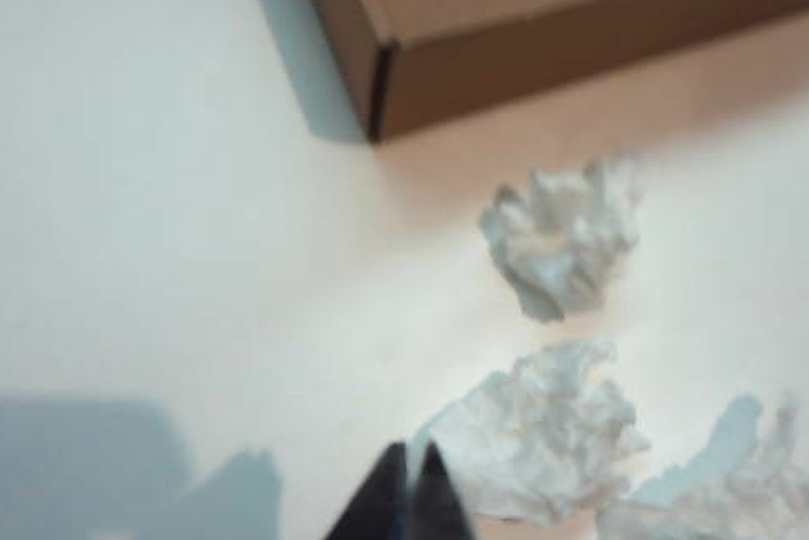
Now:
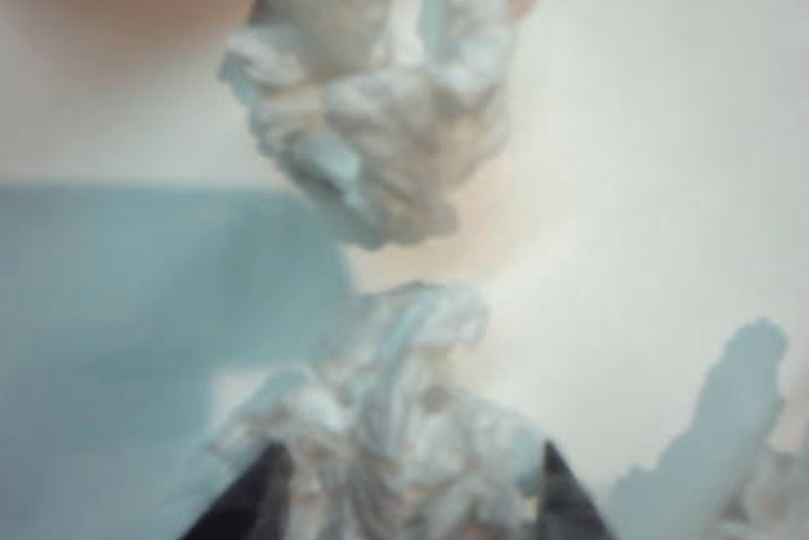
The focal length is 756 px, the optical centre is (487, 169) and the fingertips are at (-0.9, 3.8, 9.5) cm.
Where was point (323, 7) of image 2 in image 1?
[562, 199]
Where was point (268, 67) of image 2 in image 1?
[517, 221]
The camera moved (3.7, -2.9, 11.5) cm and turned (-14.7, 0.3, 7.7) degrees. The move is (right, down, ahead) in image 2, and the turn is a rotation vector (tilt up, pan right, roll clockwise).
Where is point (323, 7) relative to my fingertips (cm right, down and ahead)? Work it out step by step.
Match in image 1: (562, 199)
Lens distortion: small
Without the rotation = (562, 199) rotated by (14.7, -0.3, -7.7) degrees = (550, -7)
Parallax in x = 550 - 323 = 227 px
Pixels from centre = 550 - 487 = 63 px
Depth = (focal length · move right - pixels from centre · move ahead) / parallax = (756 · 3.7 - 63 · 11.5) / 227 = (2797.2 - 724.5) / 227 = 2072.7 / 227 = 9.1 cm
Right of the camera = (x - centre x) · depth / focal length = (323 - 487) · 9.1 / 756 = -2.0 cm
Down from the camera = (y - centre y) · depth / focal length = (7 - 169) · 9.1 / 756 = -1.9 cm
Offset = (right, down, depth) - fingertips = (-2.0, -1.9, 9.1) - (-0.9, 3.8, 9.5) = (-1.1, -5.7, -0.4) cm
If I closed now, would that point be between the fingertips? no
